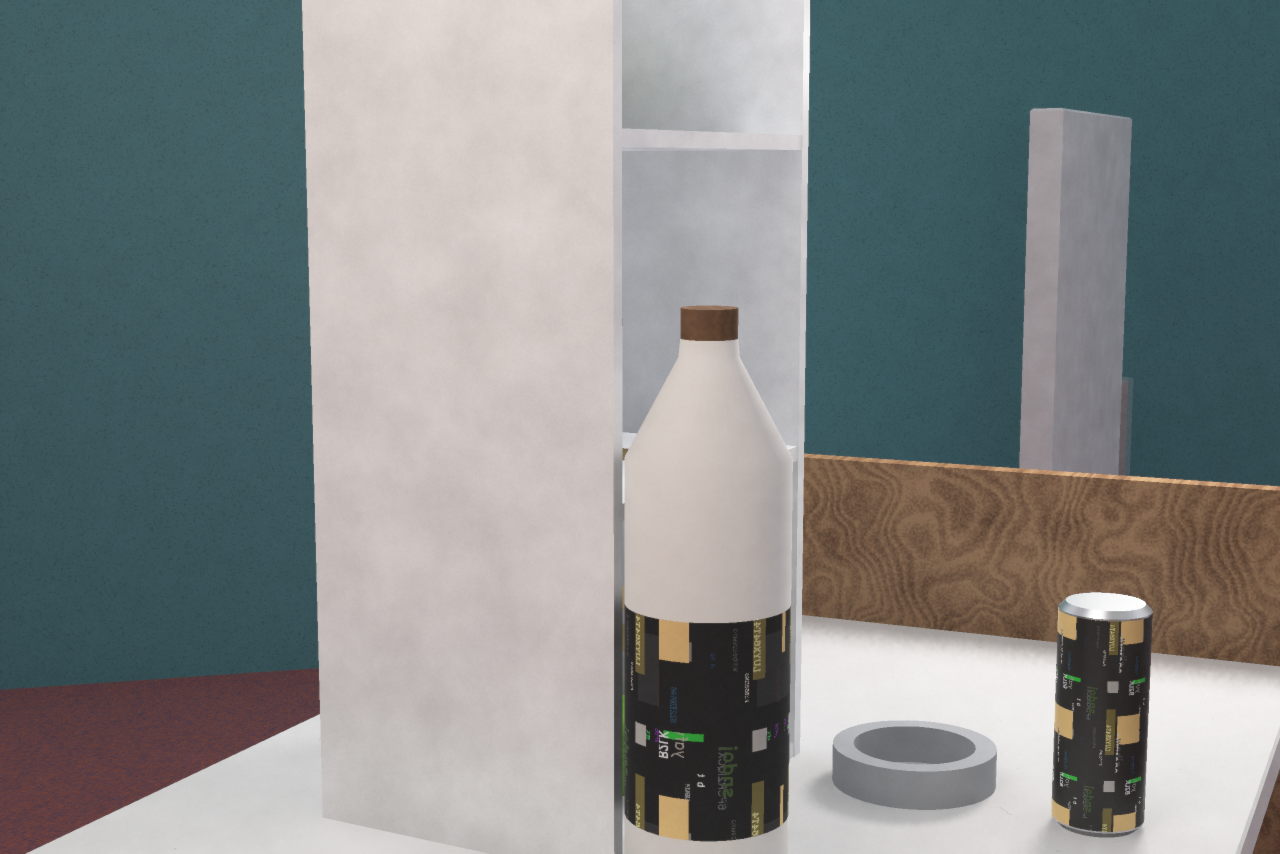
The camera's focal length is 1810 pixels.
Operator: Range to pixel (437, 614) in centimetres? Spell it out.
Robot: one hundred two centimetres
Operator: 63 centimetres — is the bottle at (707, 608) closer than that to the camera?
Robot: nope
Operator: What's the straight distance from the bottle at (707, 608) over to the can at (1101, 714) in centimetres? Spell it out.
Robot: twenty-seven centimetres
